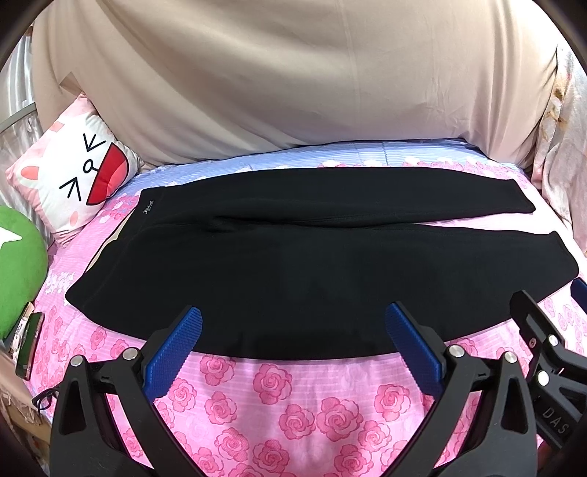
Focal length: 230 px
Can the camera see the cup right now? No
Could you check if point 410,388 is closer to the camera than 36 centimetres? Yes
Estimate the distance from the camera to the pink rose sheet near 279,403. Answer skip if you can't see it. 15.8 centimetres
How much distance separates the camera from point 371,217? 30.1 centimetres
